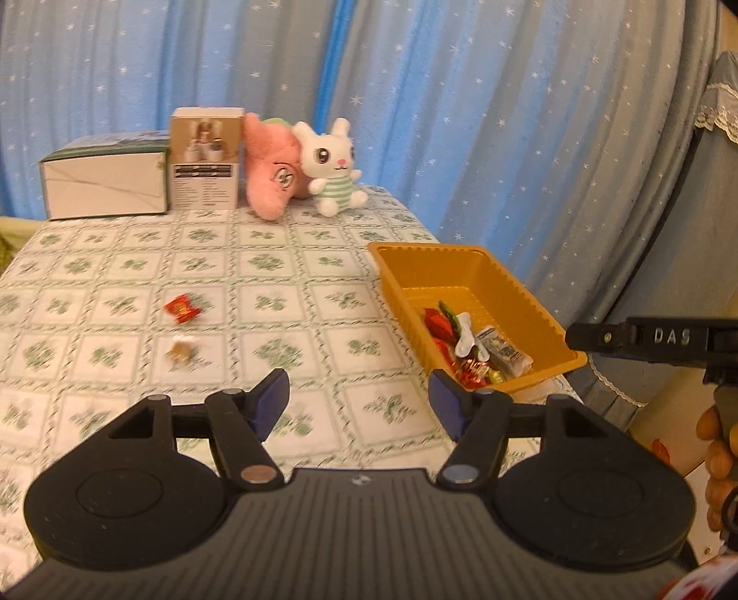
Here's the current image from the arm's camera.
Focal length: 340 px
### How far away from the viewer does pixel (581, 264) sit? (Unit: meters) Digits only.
1.023

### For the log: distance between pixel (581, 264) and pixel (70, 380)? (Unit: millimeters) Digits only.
1332

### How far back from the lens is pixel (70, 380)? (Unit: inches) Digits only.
10.1

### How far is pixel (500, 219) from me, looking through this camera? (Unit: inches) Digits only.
39.2

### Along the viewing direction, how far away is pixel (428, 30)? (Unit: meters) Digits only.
0.657

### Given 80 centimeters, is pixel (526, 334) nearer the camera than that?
Yes.

